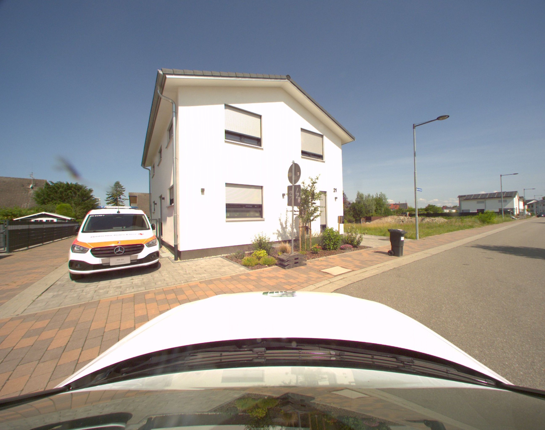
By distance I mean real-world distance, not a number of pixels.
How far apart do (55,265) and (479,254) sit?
14.8 m

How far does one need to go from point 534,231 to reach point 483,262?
15201mm

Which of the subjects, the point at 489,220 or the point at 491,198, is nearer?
the point at 489,220

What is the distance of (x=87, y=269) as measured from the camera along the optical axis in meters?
4.47

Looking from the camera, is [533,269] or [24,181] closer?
[533,269]

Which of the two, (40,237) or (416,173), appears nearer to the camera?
(416,173)

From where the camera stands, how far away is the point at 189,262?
254 inches

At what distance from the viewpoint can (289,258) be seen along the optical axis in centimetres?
573

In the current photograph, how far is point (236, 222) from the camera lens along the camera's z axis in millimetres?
7961

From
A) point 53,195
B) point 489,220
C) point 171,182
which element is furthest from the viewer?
point 53,195

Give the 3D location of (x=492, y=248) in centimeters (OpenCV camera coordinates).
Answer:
(915, 145, 864)

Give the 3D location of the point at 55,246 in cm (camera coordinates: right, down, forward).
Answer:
(-1325, 196, 1222)

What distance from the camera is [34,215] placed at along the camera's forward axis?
64.6 feet

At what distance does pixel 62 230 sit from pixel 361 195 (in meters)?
73.0

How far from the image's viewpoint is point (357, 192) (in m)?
73.0

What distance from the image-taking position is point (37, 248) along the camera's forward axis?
38.1 feet

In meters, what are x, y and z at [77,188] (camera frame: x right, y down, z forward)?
(-30.85, -3.95, 31.68)

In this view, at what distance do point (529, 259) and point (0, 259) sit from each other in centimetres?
1902

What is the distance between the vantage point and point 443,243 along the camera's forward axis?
9.77 metres

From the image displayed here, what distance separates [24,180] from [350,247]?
58760 mm

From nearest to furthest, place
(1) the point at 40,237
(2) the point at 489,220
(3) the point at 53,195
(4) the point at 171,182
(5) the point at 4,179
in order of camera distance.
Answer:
(4) the point at 171,182, (1) the point at 40,237, (2) the point at 489,220, (3) the point at 53,195, (5) the point at 4,179

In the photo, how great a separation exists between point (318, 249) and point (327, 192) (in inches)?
178

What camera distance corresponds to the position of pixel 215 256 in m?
7.29
